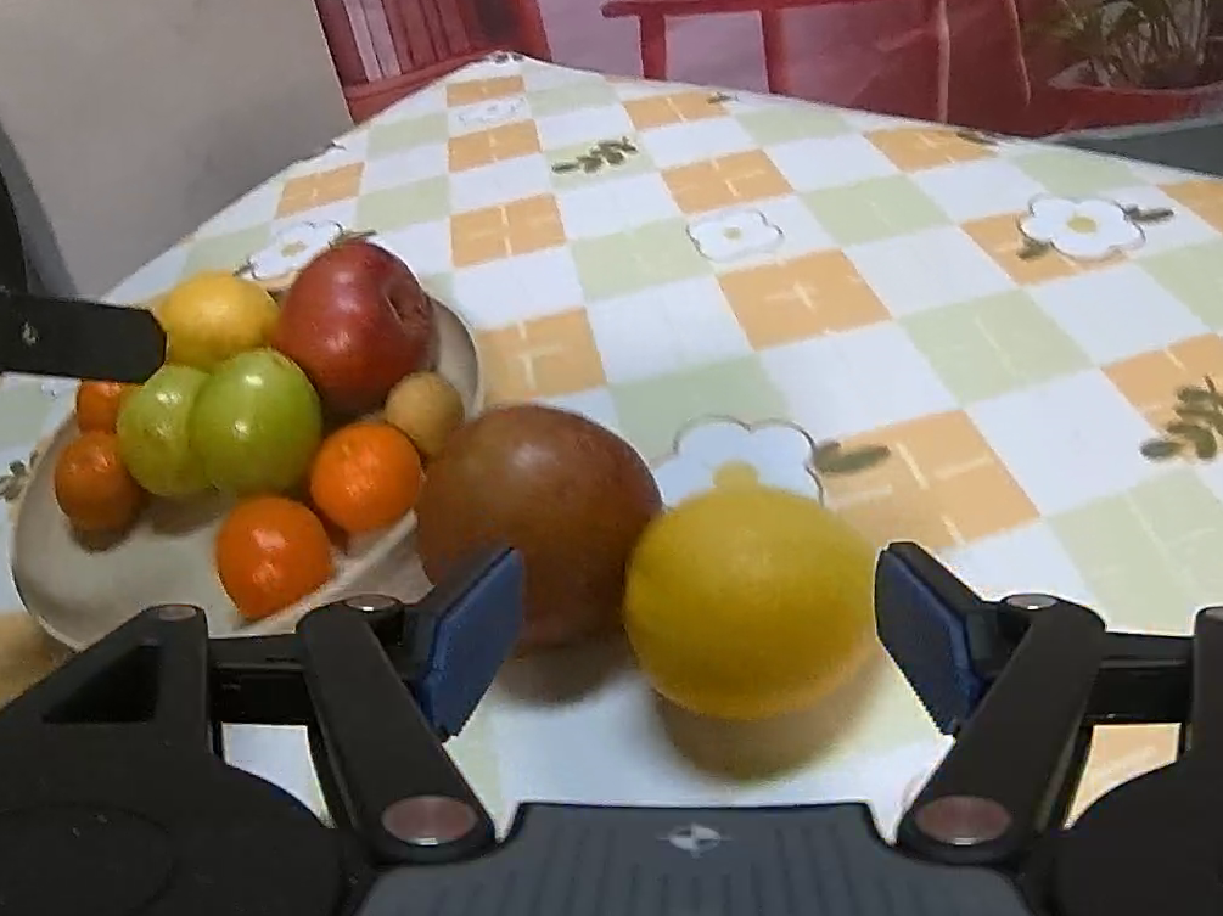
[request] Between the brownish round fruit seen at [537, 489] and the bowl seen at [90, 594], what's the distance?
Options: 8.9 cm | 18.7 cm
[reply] 18.7 cm
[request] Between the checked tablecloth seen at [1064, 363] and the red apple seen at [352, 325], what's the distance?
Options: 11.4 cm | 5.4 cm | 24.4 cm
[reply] 24.4 cm
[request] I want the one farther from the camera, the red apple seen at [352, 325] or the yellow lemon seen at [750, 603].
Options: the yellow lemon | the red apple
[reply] the red apple
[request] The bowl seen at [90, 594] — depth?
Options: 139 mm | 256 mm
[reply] 256 mm
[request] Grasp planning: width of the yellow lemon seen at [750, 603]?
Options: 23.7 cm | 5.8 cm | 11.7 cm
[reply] 5.8 cm
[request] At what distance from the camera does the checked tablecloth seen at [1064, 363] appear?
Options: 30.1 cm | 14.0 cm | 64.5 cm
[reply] 30.1 cm
